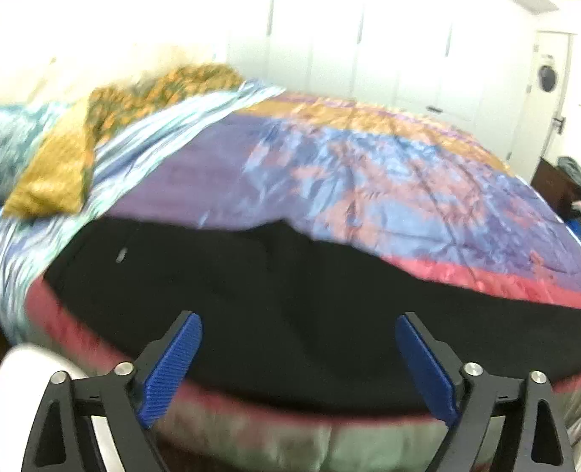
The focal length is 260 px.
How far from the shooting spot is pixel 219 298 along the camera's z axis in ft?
0.92

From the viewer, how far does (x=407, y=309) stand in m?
0.28

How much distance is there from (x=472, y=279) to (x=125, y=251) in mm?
534

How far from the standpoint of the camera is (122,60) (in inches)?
28.61

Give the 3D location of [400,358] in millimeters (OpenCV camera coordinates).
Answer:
(111, 124, 229)

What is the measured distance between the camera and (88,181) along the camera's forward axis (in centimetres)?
42.6

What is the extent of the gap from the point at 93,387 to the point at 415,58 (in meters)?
2.72

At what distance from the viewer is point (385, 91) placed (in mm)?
2061

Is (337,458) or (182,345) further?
(337,458)

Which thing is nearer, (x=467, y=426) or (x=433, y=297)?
(x=467, y=426)

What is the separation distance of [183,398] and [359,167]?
607 mm

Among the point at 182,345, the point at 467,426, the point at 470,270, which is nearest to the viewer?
the point at 467,426

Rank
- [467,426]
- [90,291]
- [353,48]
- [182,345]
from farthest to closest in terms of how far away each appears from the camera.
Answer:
[353,48], [90,291], [182,345], [467,426]

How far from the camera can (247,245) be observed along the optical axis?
358mm

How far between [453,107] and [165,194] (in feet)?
8.77

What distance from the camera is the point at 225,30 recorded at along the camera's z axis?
1.86m

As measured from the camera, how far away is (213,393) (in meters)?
0.20

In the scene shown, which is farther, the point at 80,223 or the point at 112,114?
the point at 112,114

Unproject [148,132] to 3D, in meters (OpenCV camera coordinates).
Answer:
(-0.413, -0.303, 0.638)

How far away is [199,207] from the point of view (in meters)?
0.45

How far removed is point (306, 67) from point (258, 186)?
2144mm

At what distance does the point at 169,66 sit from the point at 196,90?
0.35 metres

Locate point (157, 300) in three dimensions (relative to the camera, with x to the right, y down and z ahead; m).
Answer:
(-0.153, 0.073, 0.266)
